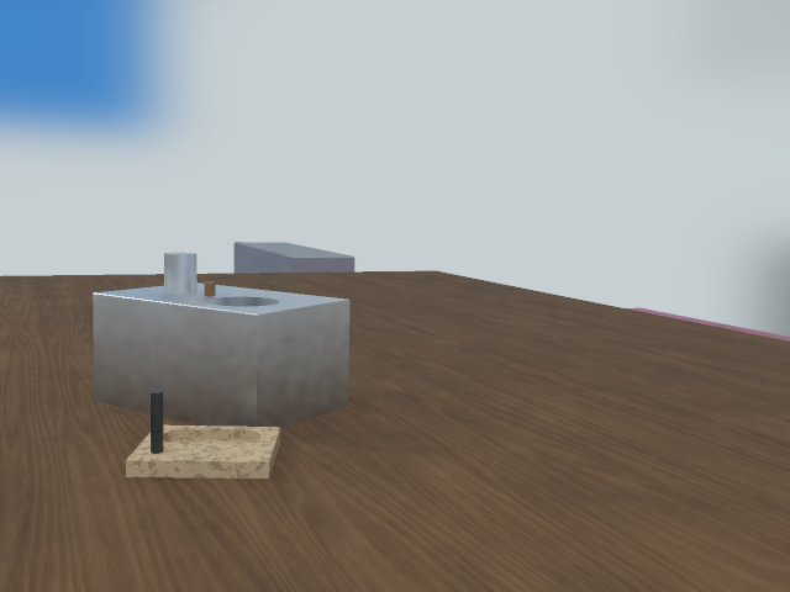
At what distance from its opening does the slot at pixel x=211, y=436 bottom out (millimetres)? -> ~6 mm
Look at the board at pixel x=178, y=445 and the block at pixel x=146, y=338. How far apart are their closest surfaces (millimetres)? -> ~6 mm
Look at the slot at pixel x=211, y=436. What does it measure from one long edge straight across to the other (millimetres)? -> ~27 mm
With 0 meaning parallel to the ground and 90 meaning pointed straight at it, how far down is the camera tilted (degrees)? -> ~7°
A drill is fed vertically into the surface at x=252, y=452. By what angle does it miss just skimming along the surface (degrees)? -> ~90°
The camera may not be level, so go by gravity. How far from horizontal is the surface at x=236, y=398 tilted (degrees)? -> ~90°
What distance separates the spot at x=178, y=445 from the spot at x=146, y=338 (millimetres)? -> ~106 mm
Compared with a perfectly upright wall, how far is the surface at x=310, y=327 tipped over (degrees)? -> ~0°
